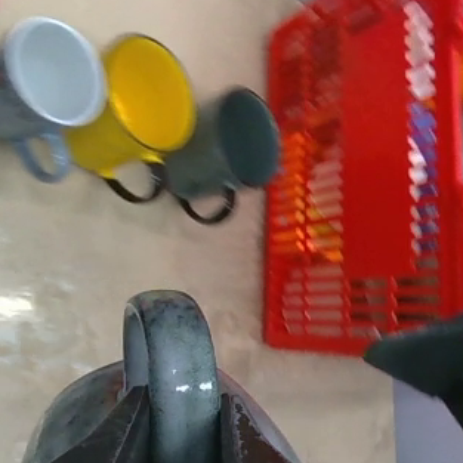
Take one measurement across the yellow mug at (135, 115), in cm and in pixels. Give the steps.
Actual size ~ 11.2 cm
Opposite edges: (102, 177), (170, 51)
Size in pixels = sqrt((170 - 102)**2 + (177 - 51)**2) = 143 px
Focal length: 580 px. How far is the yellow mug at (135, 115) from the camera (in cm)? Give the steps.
Distance from the camera = focal length * actual size / size in pixels = 580 * 11.2 / 143 = 45.4 cm
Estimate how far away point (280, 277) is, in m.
0.627
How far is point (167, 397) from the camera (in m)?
0.126
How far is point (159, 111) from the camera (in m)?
0.469
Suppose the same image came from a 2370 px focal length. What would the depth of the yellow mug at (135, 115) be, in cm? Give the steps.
Distance from the camera = focal length * actual size / size in pixels = 2370 * 11.2 / 143 = 185.6 cm
